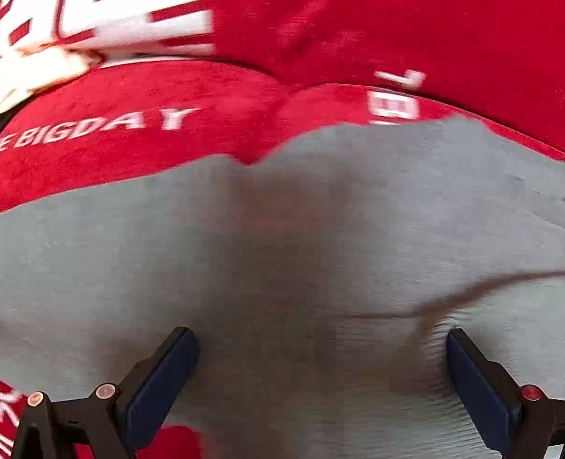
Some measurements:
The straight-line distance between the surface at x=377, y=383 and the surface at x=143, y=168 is 6.5 inches.
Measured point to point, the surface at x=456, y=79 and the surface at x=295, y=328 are 7.7 inches apart.
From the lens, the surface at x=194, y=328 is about 4.4 inches away.
